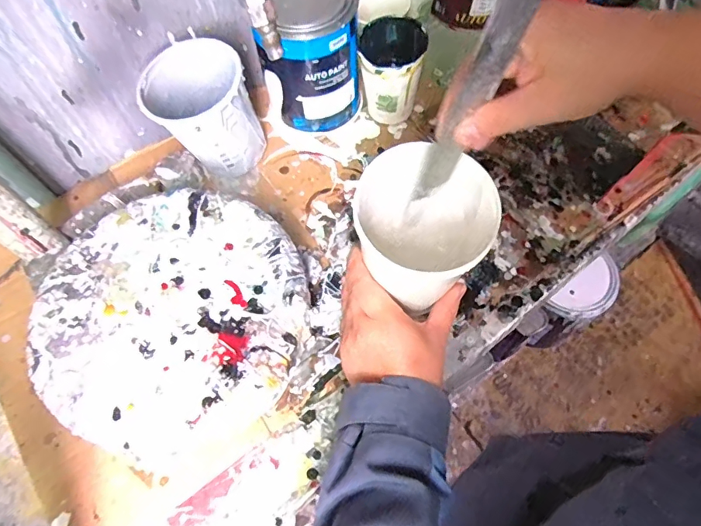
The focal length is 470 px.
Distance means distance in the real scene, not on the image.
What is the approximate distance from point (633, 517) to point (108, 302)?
383 millimetres

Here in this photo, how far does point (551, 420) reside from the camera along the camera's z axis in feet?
4.203

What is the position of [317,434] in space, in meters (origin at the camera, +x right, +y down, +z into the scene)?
(-0.029, 0.148, 0.410)

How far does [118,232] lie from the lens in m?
0.417

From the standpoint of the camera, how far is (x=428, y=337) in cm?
38.3

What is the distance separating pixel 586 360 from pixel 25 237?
1.323m

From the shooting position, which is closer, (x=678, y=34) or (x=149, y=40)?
(x=678, y=34)

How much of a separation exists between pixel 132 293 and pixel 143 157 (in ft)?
0.698

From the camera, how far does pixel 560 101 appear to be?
0.910ft

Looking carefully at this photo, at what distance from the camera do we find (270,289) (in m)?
0.387

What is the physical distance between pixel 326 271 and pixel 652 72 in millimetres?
304

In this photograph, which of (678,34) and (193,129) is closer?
(678,34)

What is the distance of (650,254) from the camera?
1416 millimetres

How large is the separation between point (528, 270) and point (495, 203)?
140 millimetres

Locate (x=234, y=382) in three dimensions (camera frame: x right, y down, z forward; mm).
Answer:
(-87, 89, 354)

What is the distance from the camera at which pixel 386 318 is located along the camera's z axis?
0.371 metres

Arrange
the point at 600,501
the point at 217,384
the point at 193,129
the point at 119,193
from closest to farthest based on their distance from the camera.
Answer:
the point at 600,501 → the point at 217,384 → the point at 193,129 → the point at 119,193

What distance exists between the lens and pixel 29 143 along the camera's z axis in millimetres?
461

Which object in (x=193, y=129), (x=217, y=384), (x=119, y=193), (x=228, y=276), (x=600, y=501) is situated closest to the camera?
(x=600, y=501)

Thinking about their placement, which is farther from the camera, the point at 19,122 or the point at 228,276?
the point at 19,122

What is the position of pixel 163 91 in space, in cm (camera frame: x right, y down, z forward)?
(-18.9, -17.3, 47.6)

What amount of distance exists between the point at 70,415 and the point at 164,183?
24.6 cm

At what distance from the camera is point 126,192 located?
49.5cm
